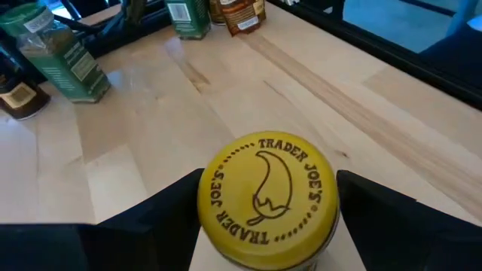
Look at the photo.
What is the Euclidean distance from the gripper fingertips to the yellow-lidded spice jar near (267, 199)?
0.032 m.
